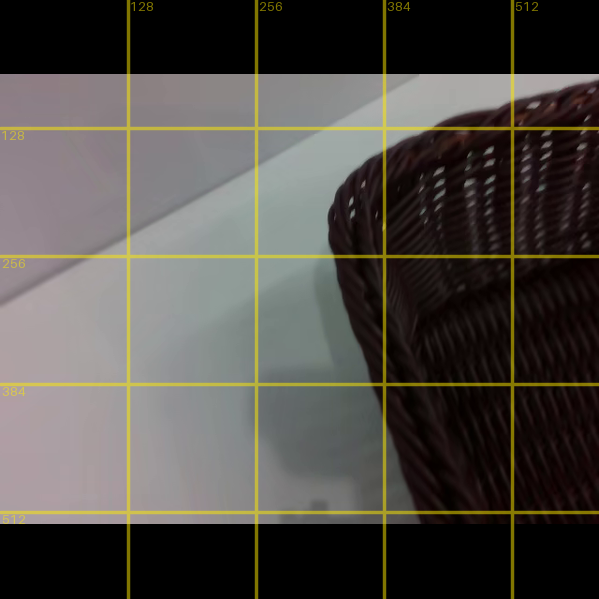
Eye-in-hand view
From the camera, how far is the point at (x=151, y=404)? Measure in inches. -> 15.8
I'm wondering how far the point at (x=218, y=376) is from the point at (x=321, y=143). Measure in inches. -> 8.0
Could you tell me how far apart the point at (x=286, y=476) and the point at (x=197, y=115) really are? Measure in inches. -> 9.9
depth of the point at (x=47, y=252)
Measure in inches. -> 17.3
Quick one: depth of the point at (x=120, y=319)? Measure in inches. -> 17.1
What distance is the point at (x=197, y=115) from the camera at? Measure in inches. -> 15.7
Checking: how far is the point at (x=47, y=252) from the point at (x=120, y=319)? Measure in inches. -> 3.0
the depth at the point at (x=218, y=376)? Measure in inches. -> 15.8
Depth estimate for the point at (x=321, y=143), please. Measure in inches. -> 18.1
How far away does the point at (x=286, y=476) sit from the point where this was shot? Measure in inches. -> 14.4
